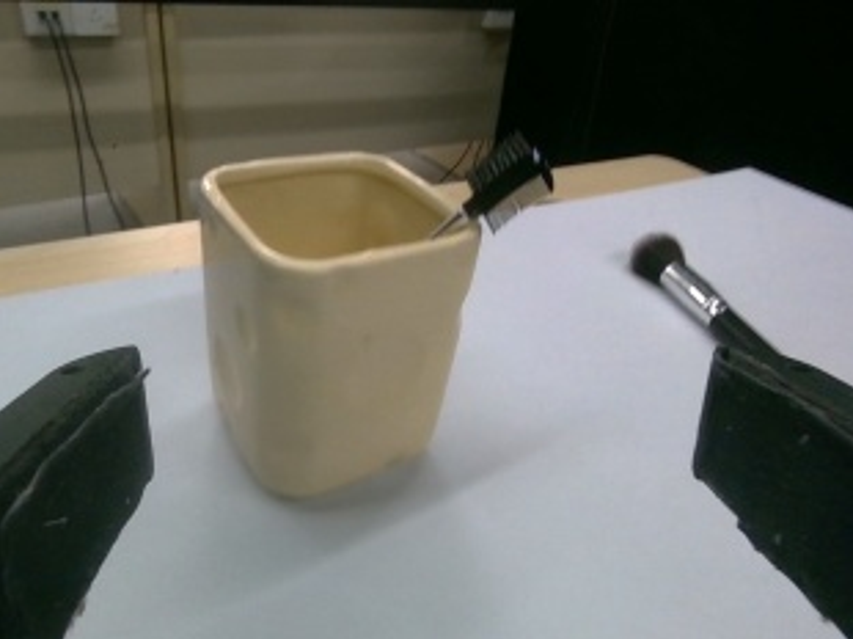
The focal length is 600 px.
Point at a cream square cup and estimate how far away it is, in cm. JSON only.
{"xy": [334, 334], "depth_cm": 18.3}
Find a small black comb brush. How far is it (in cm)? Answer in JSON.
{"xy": [502, 177], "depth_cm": 18.8}
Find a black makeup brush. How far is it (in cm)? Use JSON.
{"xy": [692, 298], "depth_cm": 36.8}
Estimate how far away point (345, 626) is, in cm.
19.6
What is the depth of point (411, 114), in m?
1.720
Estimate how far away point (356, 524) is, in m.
0.229
